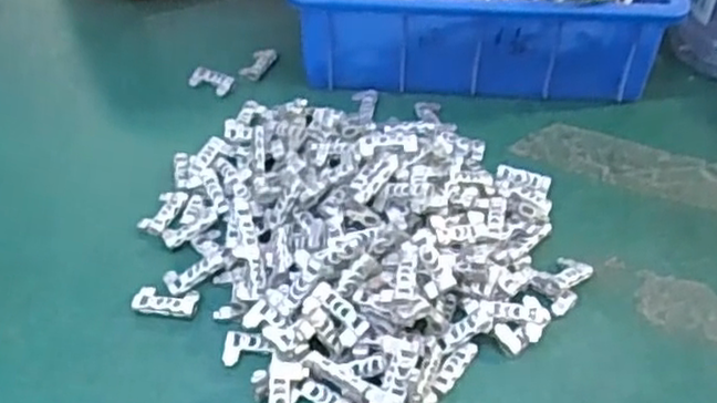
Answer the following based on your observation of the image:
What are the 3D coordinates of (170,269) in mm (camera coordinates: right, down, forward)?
(-96, 35, 385)

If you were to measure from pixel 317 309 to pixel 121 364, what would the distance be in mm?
94

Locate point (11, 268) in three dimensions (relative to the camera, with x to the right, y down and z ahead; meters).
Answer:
(-0.180, 0.035, 0.392)

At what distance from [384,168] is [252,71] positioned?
166mm

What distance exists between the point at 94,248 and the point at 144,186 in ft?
0.166

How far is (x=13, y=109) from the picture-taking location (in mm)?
491

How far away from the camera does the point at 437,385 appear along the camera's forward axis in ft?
1.095

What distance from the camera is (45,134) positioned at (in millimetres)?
474

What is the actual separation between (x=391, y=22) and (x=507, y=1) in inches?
2.79

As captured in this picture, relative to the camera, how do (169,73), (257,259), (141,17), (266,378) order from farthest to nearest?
1. (141,17)
2. (169,73)
3. (257,259)
4. (266,378)

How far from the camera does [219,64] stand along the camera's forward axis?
1.708ft

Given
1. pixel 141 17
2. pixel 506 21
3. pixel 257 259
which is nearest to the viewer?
pixel 257 259

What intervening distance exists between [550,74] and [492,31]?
0.049m

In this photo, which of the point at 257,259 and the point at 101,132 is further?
the point at 101,132

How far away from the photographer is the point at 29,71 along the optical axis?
52.1 cm

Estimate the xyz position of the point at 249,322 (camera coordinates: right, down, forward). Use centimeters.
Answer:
(-5.0, 5.5, 34.5)

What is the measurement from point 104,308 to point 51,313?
0.026 metres

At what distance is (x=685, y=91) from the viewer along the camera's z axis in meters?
0.501

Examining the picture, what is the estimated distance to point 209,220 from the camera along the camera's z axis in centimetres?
40.4

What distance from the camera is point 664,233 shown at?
41.0cm

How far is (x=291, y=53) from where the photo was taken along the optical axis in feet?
1.732

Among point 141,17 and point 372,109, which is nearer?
point 372,109

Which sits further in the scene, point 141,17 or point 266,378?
point 141,17
